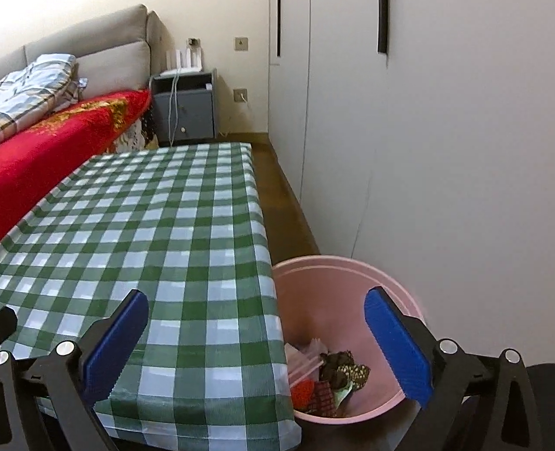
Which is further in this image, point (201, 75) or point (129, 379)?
point (201, 75)

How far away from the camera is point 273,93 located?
4.433ft

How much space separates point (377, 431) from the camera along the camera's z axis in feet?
0.988

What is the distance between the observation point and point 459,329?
0.237 m

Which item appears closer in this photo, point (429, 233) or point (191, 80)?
point (429, 233)

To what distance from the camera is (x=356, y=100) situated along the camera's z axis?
45.6 centimetres

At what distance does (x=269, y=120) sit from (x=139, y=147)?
835 mm

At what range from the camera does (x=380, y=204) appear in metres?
0.422

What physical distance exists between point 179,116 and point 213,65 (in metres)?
0.475

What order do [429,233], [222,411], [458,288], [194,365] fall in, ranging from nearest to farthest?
[222,411] < [194,365] < [458,288] < [429,233]

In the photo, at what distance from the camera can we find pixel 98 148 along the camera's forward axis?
68.4cm

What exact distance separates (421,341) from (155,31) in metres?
1.715

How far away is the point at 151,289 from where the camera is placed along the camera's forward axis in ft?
0.922

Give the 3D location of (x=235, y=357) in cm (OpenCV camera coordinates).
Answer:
(-3.7, 12.1, 22.2)

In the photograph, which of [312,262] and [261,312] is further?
[312,262]

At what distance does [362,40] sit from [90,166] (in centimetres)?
72.4

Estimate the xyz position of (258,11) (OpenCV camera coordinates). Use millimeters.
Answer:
(-82, -1302, 1241)

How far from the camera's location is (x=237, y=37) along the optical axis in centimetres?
131.8

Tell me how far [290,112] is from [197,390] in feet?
3.366

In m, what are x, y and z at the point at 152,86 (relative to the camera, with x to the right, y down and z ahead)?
(-0.629, -0.715, 1.129)

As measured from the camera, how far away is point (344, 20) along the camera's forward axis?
42.1cm

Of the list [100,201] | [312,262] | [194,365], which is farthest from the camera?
[100,201]

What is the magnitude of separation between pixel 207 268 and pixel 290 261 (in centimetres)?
12.4
